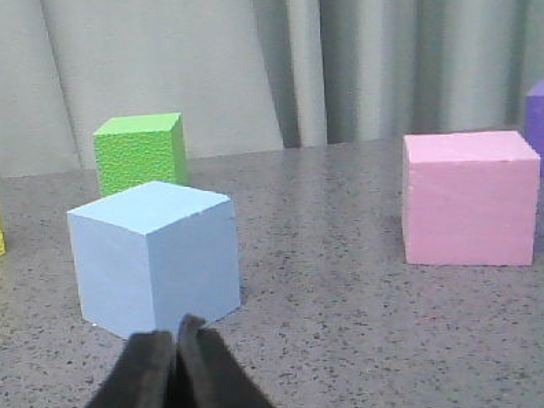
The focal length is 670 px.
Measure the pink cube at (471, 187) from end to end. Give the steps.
Actual size ≈ 7.6 cm
Edges: (471, 133), (471, 264)
Apparent size = 264 − 133 = 131 px
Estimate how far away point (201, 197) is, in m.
0.33
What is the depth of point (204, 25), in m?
0.61
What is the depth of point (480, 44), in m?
0.62
